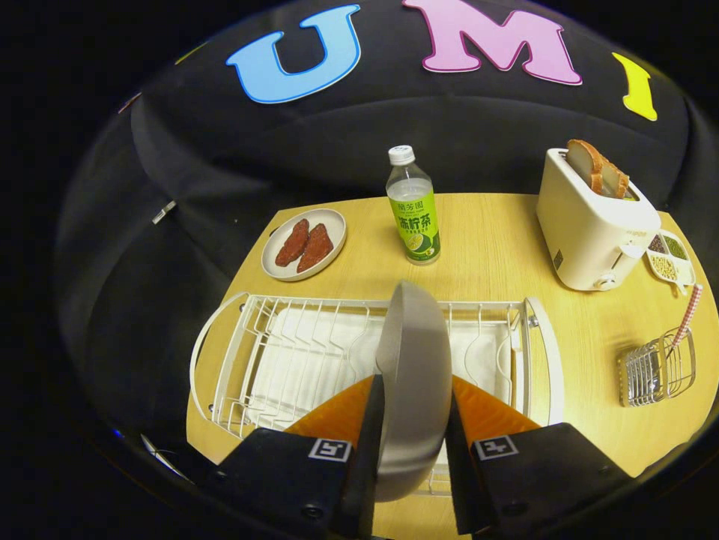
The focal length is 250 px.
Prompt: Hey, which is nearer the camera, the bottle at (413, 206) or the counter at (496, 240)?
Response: The bottle is in front.

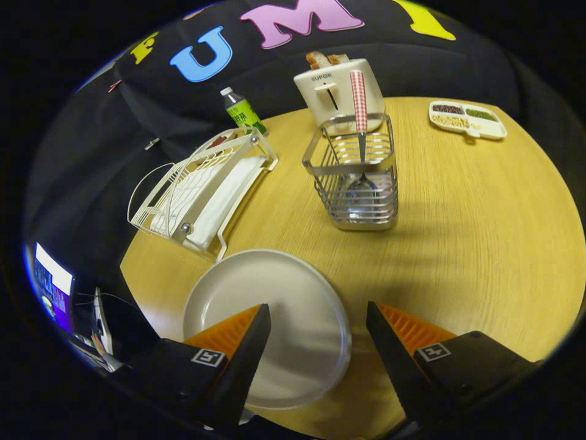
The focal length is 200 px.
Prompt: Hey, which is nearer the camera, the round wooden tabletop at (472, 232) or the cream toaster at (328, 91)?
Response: The round wooden tabletop is in front.

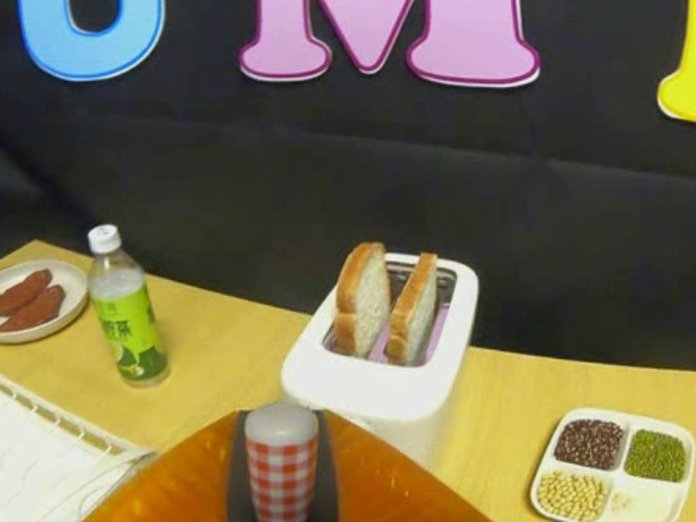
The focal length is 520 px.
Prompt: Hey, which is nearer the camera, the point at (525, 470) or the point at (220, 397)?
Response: The point at (525, 470) is in front.

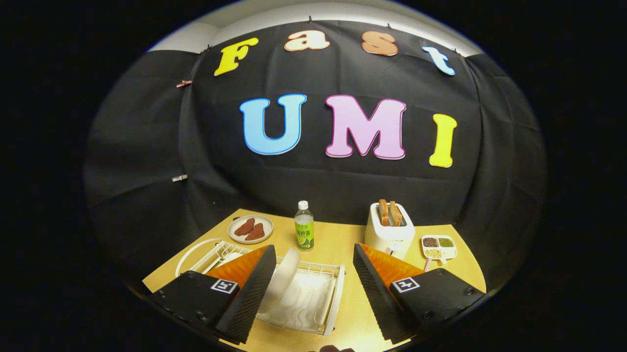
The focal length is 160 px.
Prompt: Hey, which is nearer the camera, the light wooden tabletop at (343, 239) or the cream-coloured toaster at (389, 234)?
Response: The cream-coloured toaster is in front.

